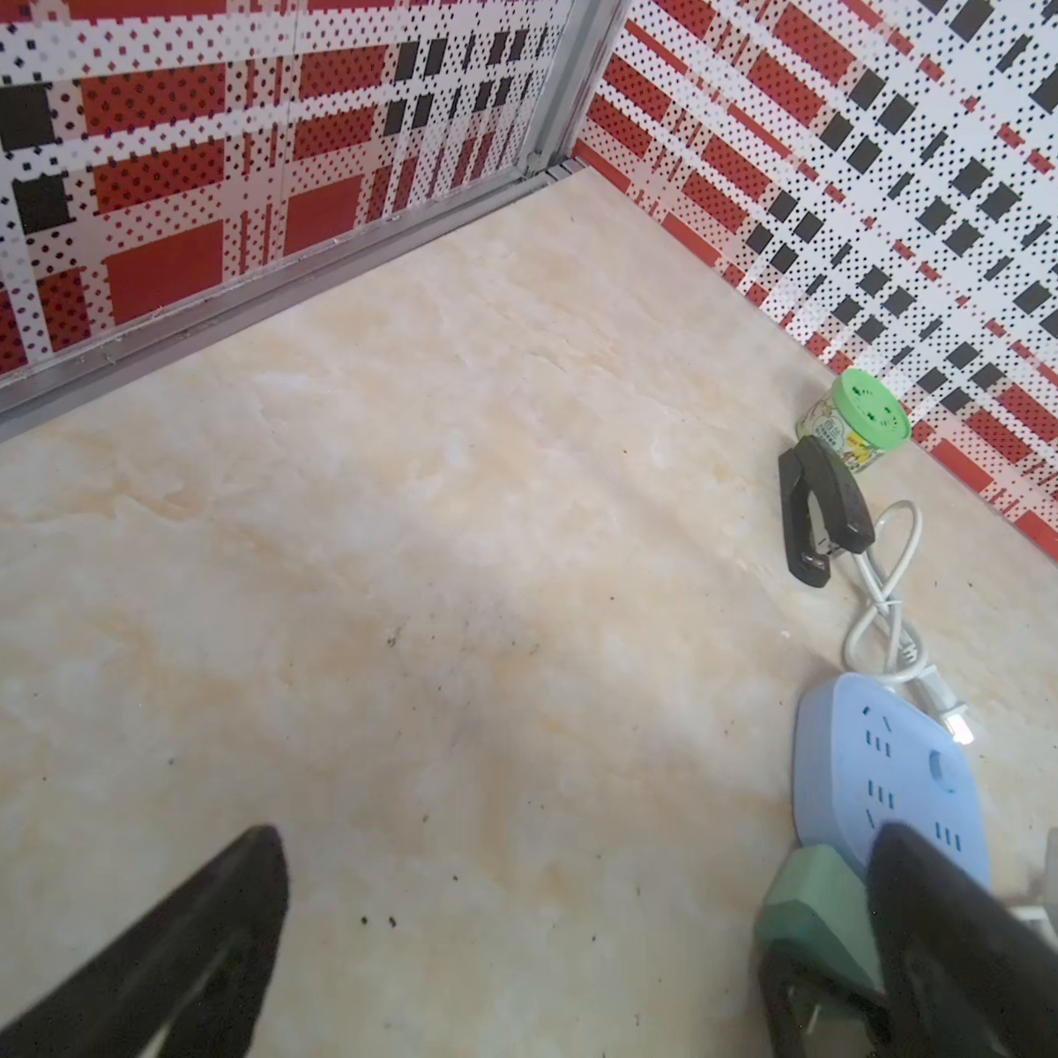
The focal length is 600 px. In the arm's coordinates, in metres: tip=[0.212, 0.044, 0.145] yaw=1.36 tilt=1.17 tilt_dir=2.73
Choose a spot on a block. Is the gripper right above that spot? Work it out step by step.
Block: pixel (823, 914)
Going straight down, the gripper lands at: (386, 949)
Gap right in the picture ≈ 0.167 m
Gap up in the picture ≈ 0.013 m
Picture right, in the arm's axes = (cos(yaw), sin(yaw)) = (cos(1.36), sin(1.36)) = (0.209, 0.978)
Picture up, in the arm's axes = (-sin(yaw), cos(yaw)) = (-0.978, 0.209)
Move = gap right * picture right + gap up * picture up = 0.167 * (0.209, 0.978) + 0.013 * (-0.978, 0.209) = (0.022, 0.166) m
New position = tip + move = (0.212, 0.044) + (0.022, 0.166) = (0.234, 0.210) m
Length of the move = sqrt(0.022^2 + 0.166^2) = 0.167 m
Lined up (within 0.02 m)? 0.167 >= 0.02, so no
